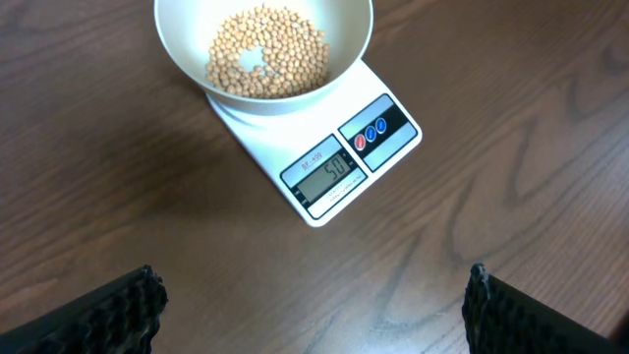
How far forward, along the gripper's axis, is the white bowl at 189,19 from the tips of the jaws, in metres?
0.231 metres
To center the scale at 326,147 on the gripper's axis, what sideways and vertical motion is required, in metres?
0.010 metres right, 0.037 metres down
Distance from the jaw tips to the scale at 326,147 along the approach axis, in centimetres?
21.5 centimetres
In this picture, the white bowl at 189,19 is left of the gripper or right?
left
